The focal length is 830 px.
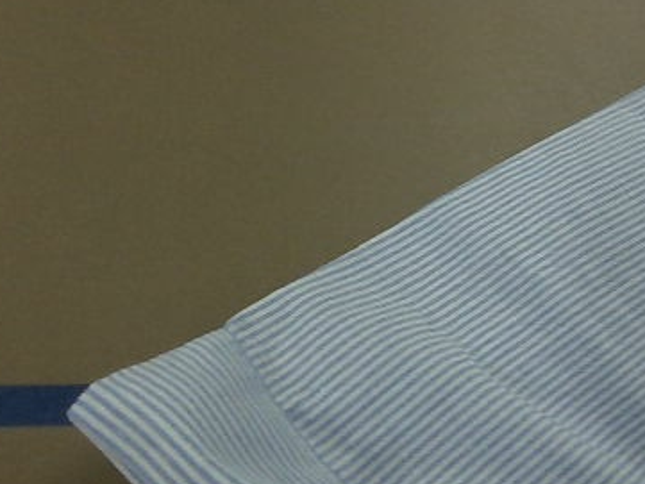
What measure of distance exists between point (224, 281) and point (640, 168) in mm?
143

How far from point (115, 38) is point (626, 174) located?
0.168m

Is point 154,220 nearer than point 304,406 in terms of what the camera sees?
No

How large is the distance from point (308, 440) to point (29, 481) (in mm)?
63

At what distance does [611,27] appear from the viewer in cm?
30.2

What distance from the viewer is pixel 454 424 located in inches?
8.30

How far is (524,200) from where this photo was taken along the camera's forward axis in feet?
0.830

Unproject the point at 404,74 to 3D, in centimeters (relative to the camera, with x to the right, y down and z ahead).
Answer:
(2.7, -5.6, 27.3)

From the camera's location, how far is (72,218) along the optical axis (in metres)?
0.226

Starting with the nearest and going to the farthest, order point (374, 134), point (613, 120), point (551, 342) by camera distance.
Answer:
point (551, 342), point (374, 134), point (613, 120)

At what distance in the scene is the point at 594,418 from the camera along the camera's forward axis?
0.221 meters

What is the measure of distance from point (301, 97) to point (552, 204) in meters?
0.085

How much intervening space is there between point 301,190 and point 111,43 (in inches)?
2.98

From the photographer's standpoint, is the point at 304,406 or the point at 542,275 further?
the point at 542,275

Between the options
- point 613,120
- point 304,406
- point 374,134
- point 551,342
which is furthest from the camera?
point 613,120

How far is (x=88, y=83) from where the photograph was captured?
9.79 inches

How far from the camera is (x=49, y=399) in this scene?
0.662 ft

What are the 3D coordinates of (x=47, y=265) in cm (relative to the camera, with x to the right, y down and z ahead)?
(-7.0, 0.6, 21.9)

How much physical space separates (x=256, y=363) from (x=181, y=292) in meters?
0.029

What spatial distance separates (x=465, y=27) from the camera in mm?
289

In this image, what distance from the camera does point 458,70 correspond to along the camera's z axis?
27.8cm

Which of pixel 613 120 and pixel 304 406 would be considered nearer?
pixel 304 406

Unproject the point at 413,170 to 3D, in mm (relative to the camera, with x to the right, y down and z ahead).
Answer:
(28, -22, 254)
